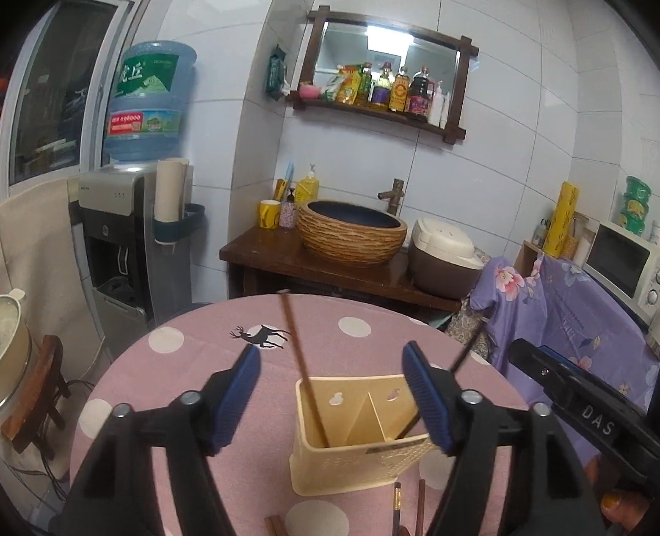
1. Taking the cream plastic utensil holder at pixel <357, 456> as the reference, how far behind it is pixel <233, 447> in depth? Answer in centimetres. Digits only.
9.1
2. In this photo, does pixel <415, 180> lie less than 250 cm from the point the shot was taken from? Reply YES or NO.
YES
3. Distance of the cream plastic utensil holder at pixel <357, 456> relative to pixel <120, 215>? Answer in centimetres. Digits only.
75.5
4. Please report the distance between the lens and pixel <120, 215>. Answer in centimetres. Digits only.
52.7
